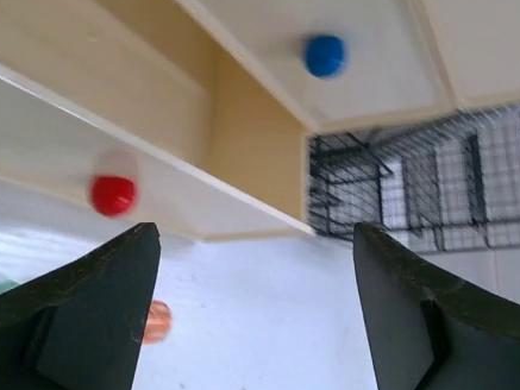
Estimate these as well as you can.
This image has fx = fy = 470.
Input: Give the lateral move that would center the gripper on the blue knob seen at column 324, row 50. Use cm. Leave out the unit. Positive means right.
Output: 2.9
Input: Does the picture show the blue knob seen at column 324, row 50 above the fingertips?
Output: yes
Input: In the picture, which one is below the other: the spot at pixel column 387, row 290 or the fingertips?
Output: the spot at pixel column 387, row 290
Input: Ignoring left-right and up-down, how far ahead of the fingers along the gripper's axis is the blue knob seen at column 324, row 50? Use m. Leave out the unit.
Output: 0.087
